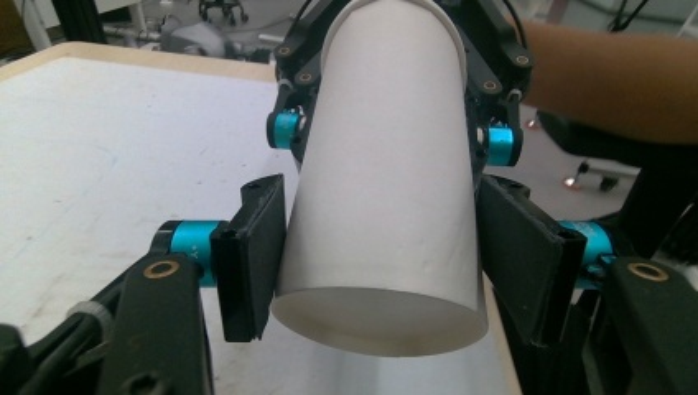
1. Camera-to-spot at pixel (267, 269) range in metres?
0.085
2. How much distance separates the camera from the spot at pixel (486, 227) in metres?
0.096
3. In the actual world, the spot at pixel (78, 366) is how far from the spot at pixel (336, 114) in metres?
0.083
4. How far do you reckon the spot at pixel (264, 193) is from the spot at pixel (486, 227) in metres?
0.060
